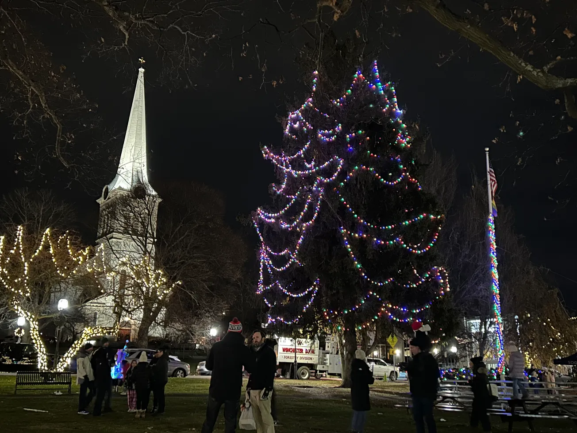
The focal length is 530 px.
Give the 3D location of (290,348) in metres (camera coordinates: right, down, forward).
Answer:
(0.15, 7.87, 31.69)

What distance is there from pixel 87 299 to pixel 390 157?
2428 cm

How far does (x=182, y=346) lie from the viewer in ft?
167

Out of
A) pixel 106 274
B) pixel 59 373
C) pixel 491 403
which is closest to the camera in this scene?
pixel 491 403

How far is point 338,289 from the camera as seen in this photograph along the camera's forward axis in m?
21.3

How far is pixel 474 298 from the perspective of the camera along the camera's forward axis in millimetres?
30641

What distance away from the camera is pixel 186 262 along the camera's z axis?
35750 millimetres

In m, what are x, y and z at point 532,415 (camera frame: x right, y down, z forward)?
(4.96, 4.05, 10.81)

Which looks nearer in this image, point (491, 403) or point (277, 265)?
point (491, 403)

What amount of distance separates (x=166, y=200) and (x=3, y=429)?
32.0 metres

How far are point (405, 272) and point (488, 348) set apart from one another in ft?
46.2

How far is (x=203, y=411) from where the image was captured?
1273 cm

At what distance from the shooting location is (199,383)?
2325 centimetres

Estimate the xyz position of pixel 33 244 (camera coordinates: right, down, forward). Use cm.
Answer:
(-1712, 189, 3575)

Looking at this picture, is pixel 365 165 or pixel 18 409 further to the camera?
pixel 365 165

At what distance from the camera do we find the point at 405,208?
22609 mm

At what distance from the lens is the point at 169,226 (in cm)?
3750

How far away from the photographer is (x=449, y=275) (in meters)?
30.7

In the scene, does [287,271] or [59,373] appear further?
[287,271]

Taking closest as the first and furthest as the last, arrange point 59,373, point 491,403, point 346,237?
point 491,403, point 59,373, point 346,237

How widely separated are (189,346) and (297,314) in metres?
31.9

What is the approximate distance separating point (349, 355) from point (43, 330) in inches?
1901

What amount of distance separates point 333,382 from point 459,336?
8249 mm
